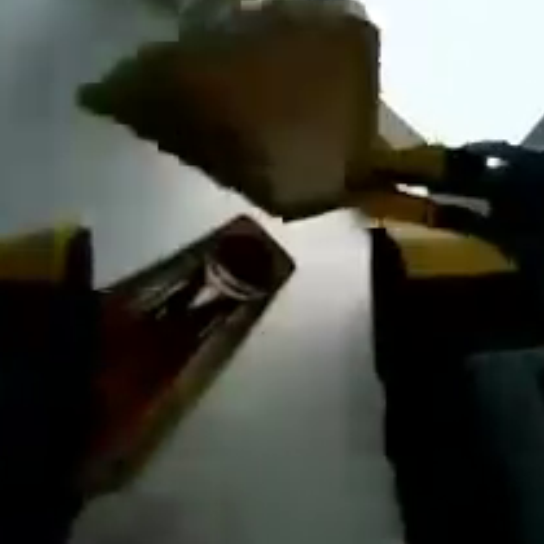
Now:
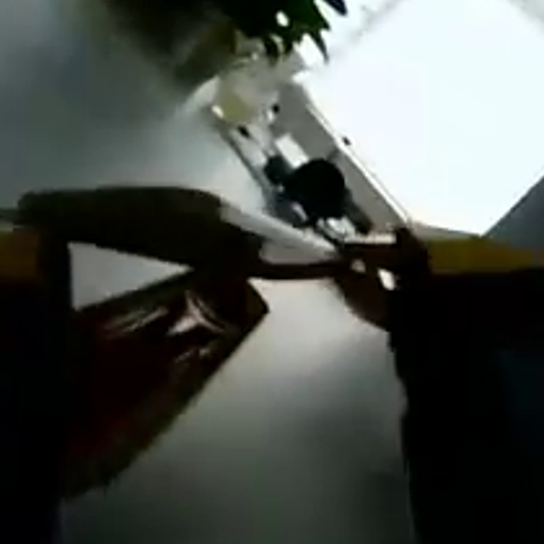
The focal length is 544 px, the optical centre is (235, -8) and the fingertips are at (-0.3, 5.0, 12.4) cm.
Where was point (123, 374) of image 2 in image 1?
[146, 355]
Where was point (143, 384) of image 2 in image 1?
[167, 365]
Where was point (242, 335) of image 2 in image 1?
[268, 297]
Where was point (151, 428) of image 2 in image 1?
[177, 413]
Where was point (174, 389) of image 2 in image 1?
[200, 364]
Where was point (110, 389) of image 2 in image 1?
[133, 373]
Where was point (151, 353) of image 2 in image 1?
[175, 328]
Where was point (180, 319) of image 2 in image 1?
[200, 291]
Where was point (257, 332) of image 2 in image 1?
[284, 292]
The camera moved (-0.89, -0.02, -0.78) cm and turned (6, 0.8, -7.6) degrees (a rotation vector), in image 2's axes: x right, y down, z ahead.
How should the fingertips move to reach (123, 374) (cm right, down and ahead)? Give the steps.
Match in image 1: (146, 355)
Lens distortion: too large to triangulate
Depth ≈ 15.9 cm
Right of the camera ≈ -4.1 cm
Down from the camera ≈ 13.9 cm
From the fingertips = (right, down, depth) - fingertips = (-4.1, 13.9, 15.9) - (-0.3, 5.0, 12.4) = (-3.8, 8.9, 3.5) cm
Would the fingertips close on that exact spot? no
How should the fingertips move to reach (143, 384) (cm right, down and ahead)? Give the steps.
Match in image 1: (167, 365)
Lens distortion: too large to triangulate
Depth ≈ 15.9 cm
Right of the camera ≈ -3.4 cm
Down from the camera ≈ 14.4 cm
From the fingertips = (right, down, depth) - fingertips = (-3.4, 14.4, 15.9) - (-0.3, 5.0, 12.4) = (-3.1, 9.4, 3.5) cm
Would the fingertips close on that exact spot? no
